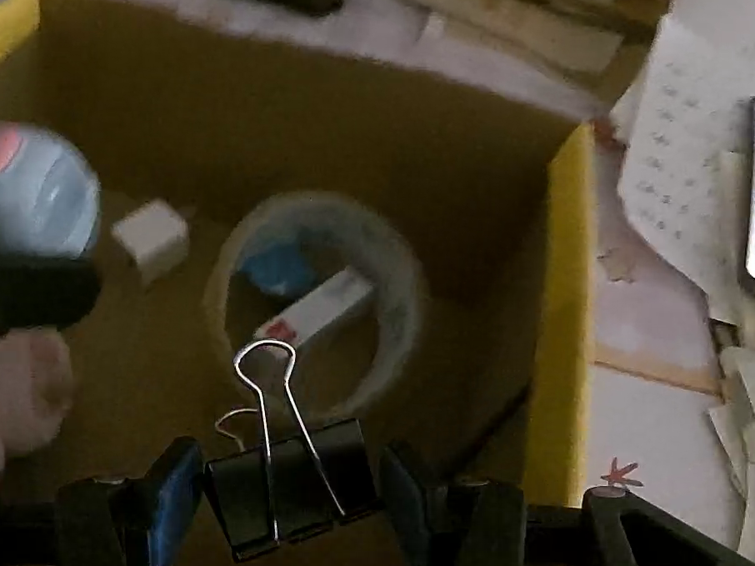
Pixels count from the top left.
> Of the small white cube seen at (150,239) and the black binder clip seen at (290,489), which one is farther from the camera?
The small white cube
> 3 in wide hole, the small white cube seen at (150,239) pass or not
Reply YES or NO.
YES
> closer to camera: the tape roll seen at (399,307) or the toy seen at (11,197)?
The toy
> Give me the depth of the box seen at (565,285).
6.7 in
